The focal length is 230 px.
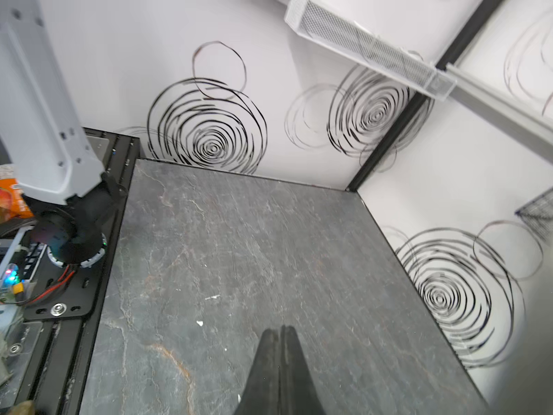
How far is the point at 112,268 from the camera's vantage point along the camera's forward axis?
37.7cm

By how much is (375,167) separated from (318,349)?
25.36 inches

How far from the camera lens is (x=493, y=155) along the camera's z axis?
1.810ft

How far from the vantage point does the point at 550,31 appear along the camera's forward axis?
1.571 ft

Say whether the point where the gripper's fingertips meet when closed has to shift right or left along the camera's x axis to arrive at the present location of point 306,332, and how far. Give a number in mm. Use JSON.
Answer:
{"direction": "right", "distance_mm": 57}

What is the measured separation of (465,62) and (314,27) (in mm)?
464

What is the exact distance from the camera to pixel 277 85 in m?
0.584

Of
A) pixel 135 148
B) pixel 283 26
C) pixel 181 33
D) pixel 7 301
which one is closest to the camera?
pixel 7 301

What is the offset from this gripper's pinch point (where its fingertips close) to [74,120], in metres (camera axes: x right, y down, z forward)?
(-0.197, -0.130, 0.133)

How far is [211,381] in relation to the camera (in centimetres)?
33.2

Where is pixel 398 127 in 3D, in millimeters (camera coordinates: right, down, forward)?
(395, -243, 748)

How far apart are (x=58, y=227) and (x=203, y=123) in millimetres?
411

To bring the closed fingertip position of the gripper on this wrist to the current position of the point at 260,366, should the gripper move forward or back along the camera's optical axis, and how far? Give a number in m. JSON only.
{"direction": "back", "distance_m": 0.024}

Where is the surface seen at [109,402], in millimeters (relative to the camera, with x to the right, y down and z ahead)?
(-203, 221, 282)

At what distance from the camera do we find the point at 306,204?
68.7 centimetres

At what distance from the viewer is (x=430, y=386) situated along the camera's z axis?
1.510ft

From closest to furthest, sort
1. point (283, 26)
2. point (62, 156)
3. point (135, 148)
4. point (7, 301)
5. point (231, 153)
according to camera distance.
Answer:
point (62, 156), point (7, 301), point (283, 26), point (135, 148), point (231, 153)

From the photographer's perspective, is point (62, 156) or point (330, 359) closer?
point (62, 156)

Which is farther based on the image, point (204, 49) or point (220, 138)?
point (220, 138)

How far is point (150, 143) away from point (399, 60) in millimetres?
649

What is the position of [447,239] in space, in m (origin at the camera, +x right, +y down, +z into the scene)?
(0.462, 0.082, 0.625)

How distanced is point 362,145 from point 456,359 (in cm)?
59.5

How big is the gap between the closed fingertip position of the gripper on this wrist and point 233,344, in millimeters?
326

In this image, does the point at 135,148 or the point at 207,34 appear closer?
the point at 207,34

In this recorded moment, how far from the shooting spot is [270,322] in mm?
419

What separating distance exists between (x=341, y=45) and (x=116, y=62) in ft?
1.533

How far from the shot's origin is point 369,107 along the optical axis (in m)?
0.690
